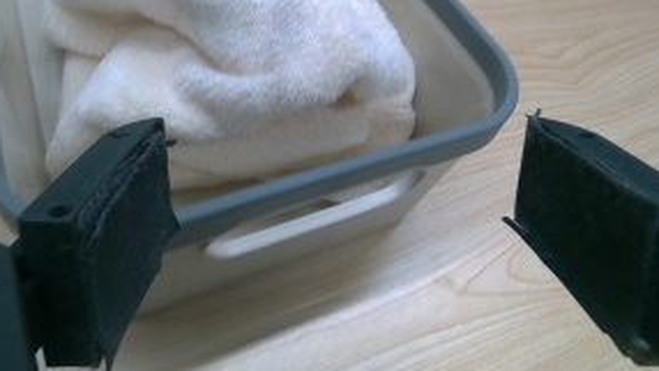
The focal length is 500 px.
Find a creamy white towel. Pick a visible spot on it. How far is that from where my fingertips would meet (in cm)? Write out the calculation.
Where the fingertips would meet: pixel (335, 153), depth ≈ 11.4 cm
Creamy white towel: pixel (224, 17), depth ≈ 17.8 cm
Forward = object depth − fingertip depth = 17.8 − 11.4 = 6.4 cm
Right of the fingertips ≈ -3.4 cm
Down from the fingertips ≈ -4.4 cm
Distance = √(forward² + right² + down²) = √(6.4² + (-3.4)² + (-4.4)²) = 8.5 cm
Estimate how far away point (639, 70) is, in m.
0.378
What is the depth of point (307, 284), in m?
0.224
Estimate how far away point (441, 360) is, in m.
0.213
